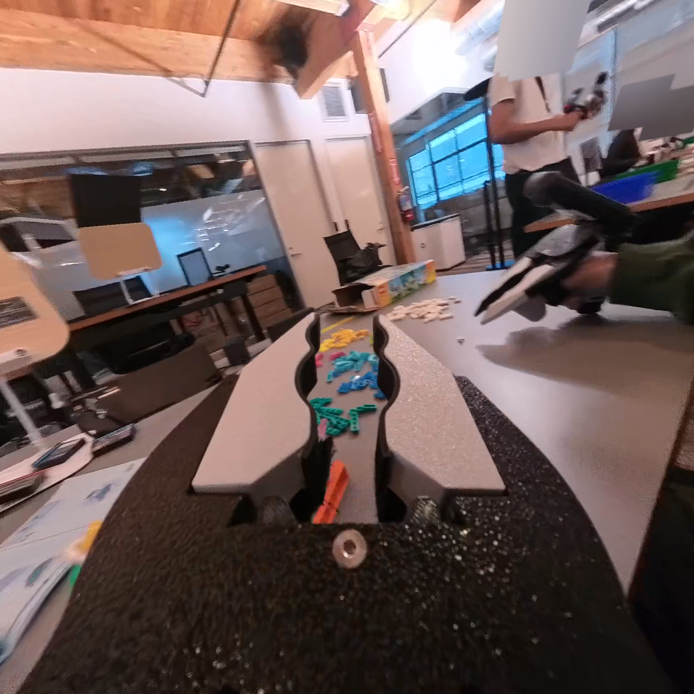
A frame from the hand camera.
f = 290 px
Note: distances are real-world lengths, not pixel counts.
[request] Give an estimate of the distance between the point at [401, 36] and the point at [597, 45].
[reply] 3.33 m
[request] What is the depth value of the point at [566, 219]?
[reply] 1.47 m
[request] I need the actual distance from the point at [441, 244] to the point at [284, 264], not the on-screen one.
[reply] 2.44 m
[request] Distance of the point at [566, 219] relative to the point at [661, 213]?
[reply] 0.39 m
[request] What is the distance between the camera and the point at [401, 36]?
[reply] 3.65 m
[request] Camera distance of the point at [597, 45]?
[reply] 4.45 m
